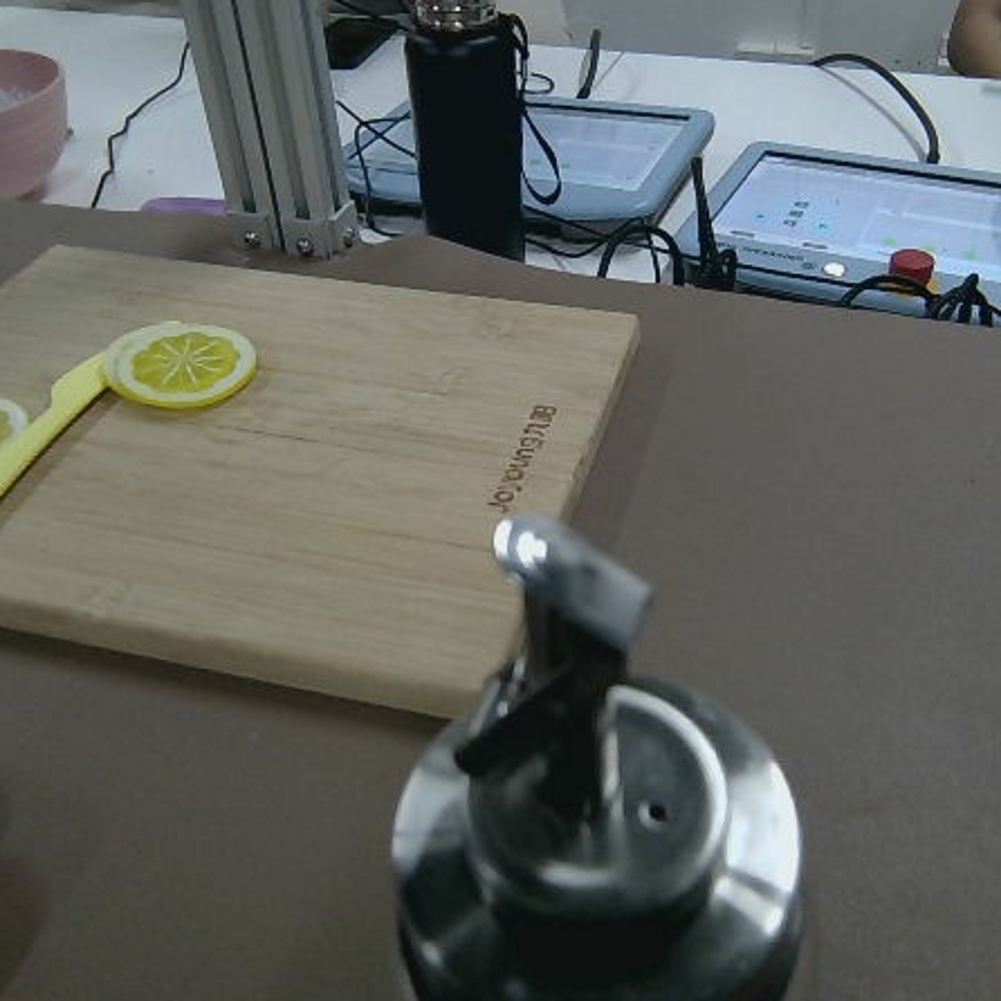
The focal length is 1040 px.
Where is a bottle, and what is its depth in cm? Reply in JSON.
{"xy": [461, 52], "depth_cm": 63.9}
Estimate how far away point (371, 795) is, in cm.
31.8
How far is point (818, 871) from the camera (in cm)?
29.7
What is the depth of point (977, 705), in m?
0.341
